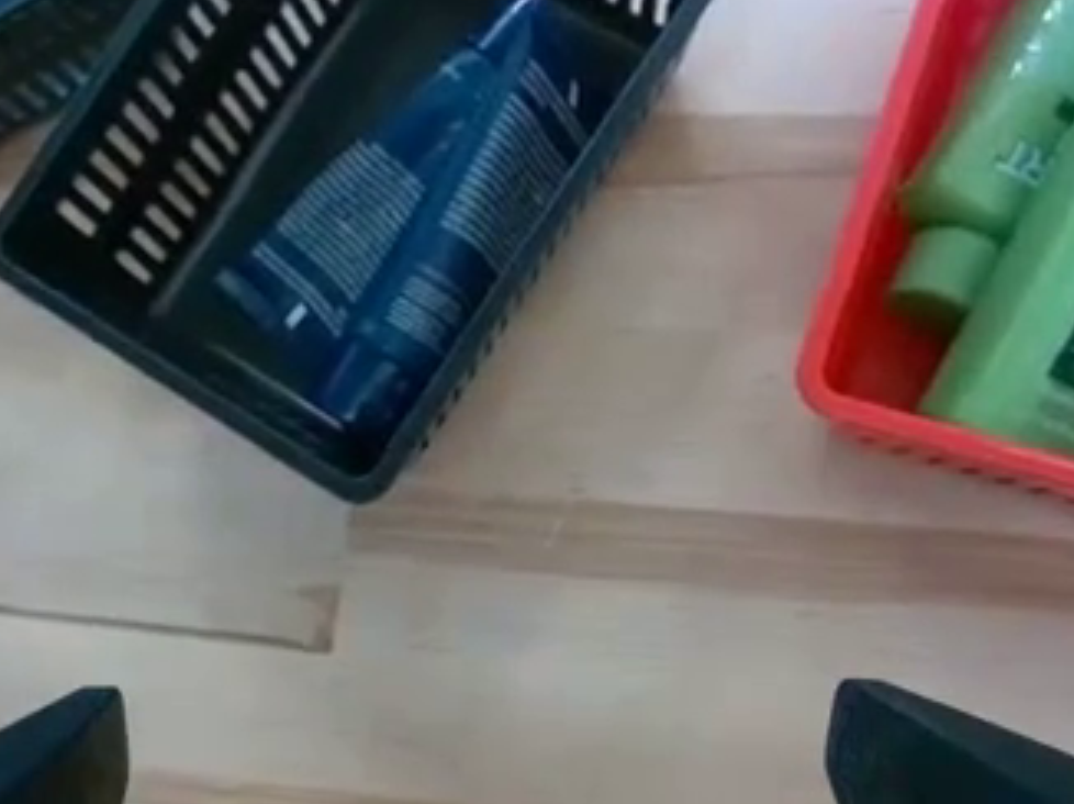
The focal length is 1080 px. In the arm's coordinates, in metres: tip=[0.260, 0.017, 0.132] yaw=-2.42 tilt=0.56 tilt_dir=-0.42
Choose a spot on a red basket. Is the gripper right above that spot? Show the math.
Red basket: pixel (904, 420)
Where the gripper would land: (604, 728)
Error right in the picture: about 0.058 m
Error up in the picture: about 0.055 m
Picture right, in the arm's axes = (cos(yaw), sin(yaw)) = (cos(-2.42), sin(-2.42)) = (-0.751, -0.661)
Picture up, in the arm's axes = (-sin(yaw), cos(yaw)) = (0.661, -0.751)
Move = error right * picture right + error up * picture up = 0.058 * (-0.751, -0.661) + 0.055 * (0.661, -0.751) = (-0.007, -0.080) m
Target = tip + move = (0.260, 0.017) + (-0.007, -0.080) = (0.253, -0.063) m
Length of the move = sqrt((-0.007)^2 + (-0.080)^2) = 0.080 m
Lined up (within 0.02 m)? 0.080 >= 0.02, so no
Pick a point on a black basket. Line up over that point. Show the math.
Black basket: pixel (146, 255)
Where the gripper would land: (604, 728)
Error right in the picture: about -0.113 m
Error up in the picture: about 0.120 m
Picture right, in the arm's axes = (cos(yaw), sin(yaw)) = (cos(-2.42), sin(-2.42)) = (-0.751, -0.661)
Picture up, in the arm's axes = (-sin(yaw), cos(yaw)) = (0.661, -0.751)
Move = error right * picture right + error up * picture up = -0.113 * (-0.751, -0.661) + 0.120 * (0.661, -0.751) = (0.164, -0.015) m
Target = tip + move = (0.260, 0.017) + (0.164, -0.015) = (0.424, 0.002) m
Length of the move = sqrt(0.164^2 + (-0.015)^2) = 0.165 m
Lined up to begin with (within 0.02 m)? 0.165 >= 0.02, so no
